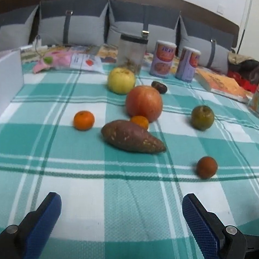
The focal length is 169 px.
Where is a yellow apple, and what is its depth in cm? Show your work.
Location: (121, 80)
Edges: (107, 78), (135, 83)
Span in the image = sqrt((135 - 107)^2 + (83 - 78)^2) = 28 px
Actual span ≈ 6.2 cm
Distance from the camera = focal length * actual span / span in the image = 169 * 6.2 / 28 = 37.4 cm
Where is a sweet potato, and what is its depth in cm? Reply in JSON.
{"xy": [132, 137], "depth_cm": 22.0}
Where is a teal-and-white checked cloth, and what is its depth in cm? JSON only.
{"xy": [122, 213], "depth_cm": 17.1}
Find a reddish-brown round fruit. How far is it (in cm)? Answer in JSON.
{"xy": [206, 167], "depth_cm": 21.1}
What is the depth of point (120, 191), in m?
0.19
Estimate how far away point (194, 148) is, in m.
0.27
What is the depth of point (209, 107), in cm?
29.2
